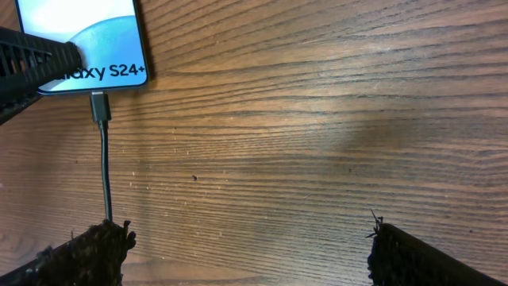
Prompt: offset fingertips→the phone near x=94, y=23, gripper frame, all three axes
Use mm. Digits only. Use signs: + is right and up and forward.
Response: (-119, 72, 138)

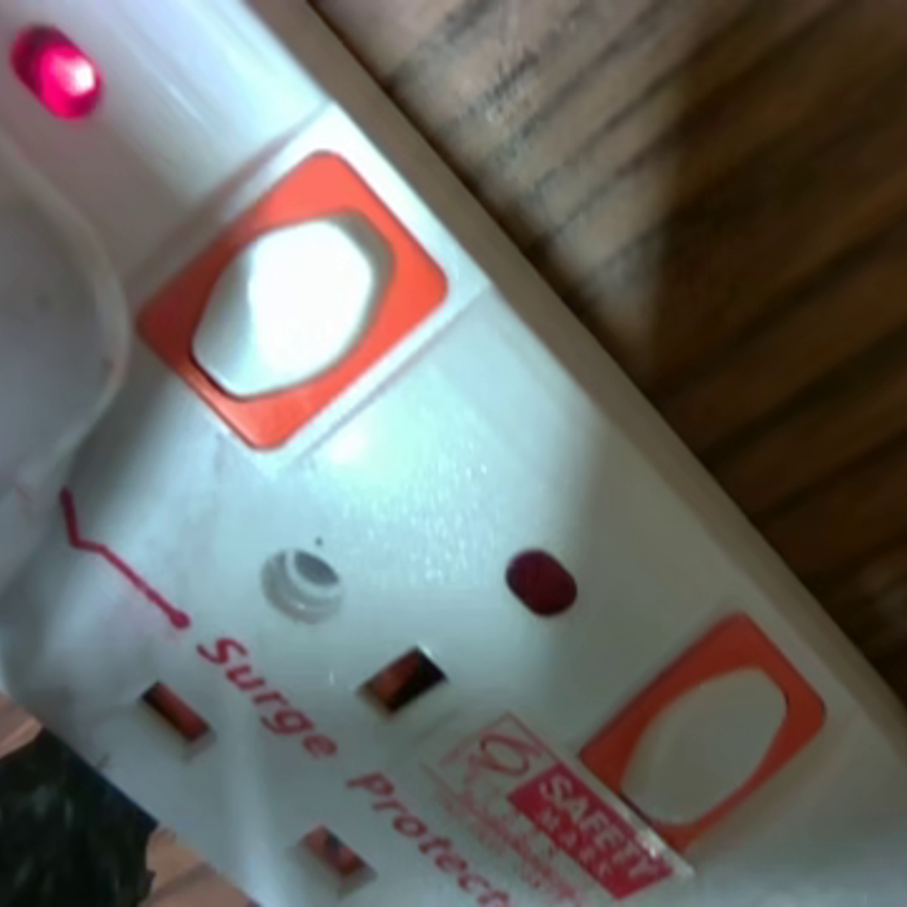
Prompt: offset fingertips→the small red light near x=56, y=71, gripper frame, all three axes
Use mm. Digits only. Count right and up and forward as positive.
Response: (-38, 72, -6)

